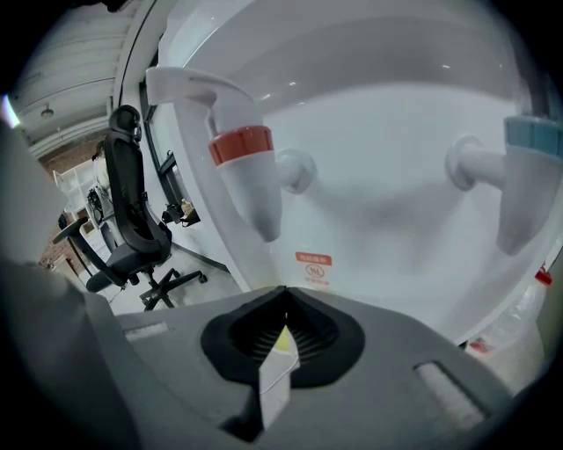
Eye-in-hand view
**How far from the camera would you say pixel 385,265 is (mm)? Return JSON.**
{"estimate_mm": 84}

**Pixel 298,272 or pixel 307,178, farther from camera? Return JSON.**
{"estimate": "pixel 298,272"}

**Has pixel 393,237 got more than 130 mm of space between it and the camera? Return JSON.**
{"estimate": false}

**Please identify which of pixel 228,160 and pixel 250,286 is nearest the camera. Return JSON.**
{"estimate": "pixel 228,160"}

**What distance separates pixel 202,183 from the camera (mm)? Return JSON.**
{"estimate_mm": 97}

